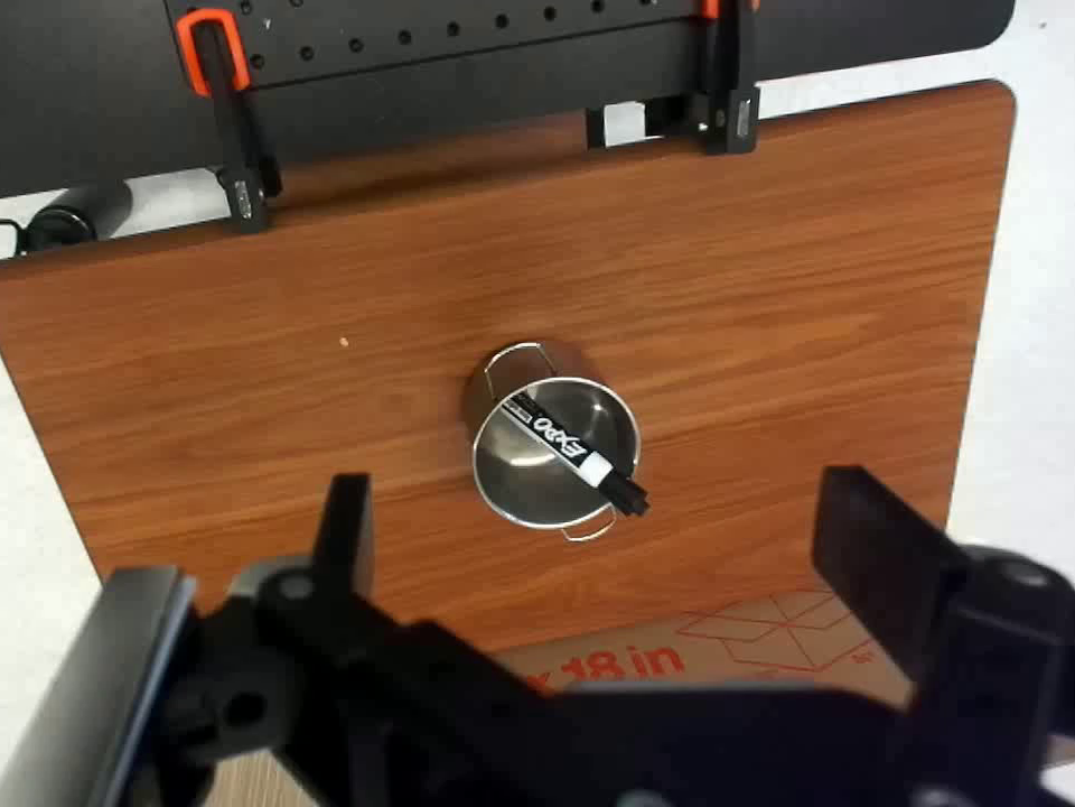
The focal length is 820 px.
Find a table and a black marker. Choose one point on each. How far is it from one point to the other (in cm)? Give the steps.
Table: at (209, 370), depth ≈ 48.7 cm
Black marker: at (562, 441), depth ≈ 47.2 cm
Difference in the image plane ≈ 21.1 cm
Depth difference = 48.7 − 47.2 = 1.5 cm
Total distance = √(difference in the image plane² + depth difference²) = √(21.1² + 1.5²) = 21.2 cm
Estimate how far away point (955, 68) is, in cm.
122.2
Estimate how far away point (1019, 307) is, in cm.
144.1
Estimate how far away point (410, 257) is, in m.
0.47
